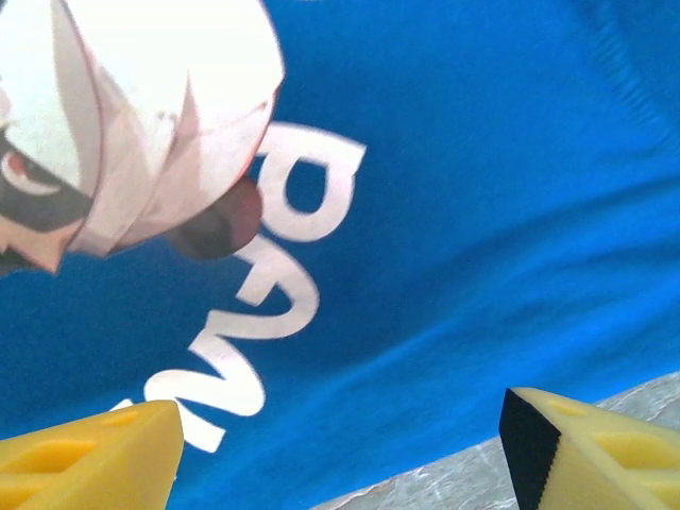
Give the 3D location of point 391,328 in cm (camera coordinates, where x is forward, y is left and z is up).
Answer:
(13.8, -1.9, -2.4)

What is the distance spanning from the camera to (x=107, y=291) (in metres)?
0.116

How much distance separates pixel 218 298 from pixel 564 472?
9.4 centimetres

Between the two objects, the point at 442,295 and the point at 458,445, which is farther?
the point at 458,445

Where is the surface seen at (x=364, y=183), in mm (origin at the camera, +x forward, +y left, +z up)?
(126, -9, 22)

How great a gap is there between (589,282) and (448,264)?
5.8 centimetres

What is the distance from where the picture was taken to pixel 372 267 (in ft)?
0.434

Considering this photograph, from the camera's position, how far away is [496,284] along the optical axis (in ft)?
0.461

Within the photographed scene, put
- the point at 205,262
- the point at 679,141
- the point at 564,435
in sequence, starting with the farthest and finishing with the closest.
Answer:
the point at 679,141
the point at 205,262
the point at 564,435

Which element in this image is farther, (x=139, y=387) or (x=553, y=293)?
(x=553, y=293)

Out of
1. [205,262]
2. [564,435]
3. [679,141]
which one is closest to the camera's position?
[564,435]

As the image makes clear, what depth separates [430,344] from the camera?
0.469 feet

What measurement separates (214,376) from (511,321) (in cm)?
10.3

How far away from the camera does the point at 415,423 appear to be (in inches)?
5.96

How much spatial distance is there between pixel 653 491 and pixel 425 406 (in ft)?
0.317

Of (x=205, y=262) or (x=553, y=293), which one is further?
(x=553, y=293)

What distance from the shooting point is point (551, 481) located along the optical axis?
0.073 metres

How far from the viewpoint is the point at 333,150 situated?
0.124m

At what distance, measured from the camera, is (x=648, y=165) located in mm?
147

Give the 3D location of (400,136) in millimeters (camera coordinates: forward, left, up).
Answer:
(125, -19, 36)

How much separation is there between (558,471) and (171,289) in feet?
0.335

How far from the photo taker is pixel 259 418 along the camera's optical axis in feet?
0.446

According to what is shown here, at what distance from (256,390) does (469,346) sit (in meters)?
0.074
